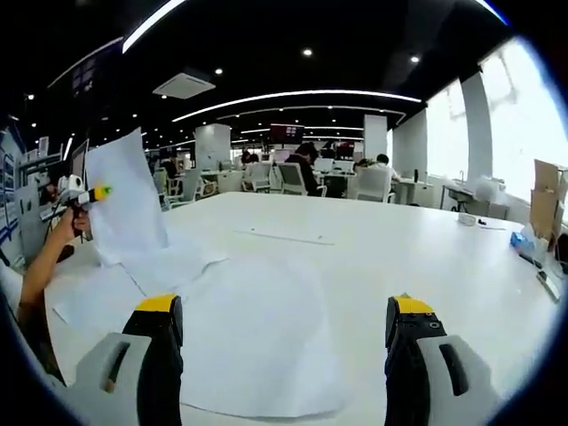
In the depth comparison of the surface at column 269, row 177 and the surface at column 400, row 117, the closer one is the surface at column 269, row 177.
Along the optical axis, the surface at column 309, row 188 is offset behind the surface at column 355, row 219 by 158 centimeters.
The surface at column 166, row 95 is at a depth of 261 centimeters.
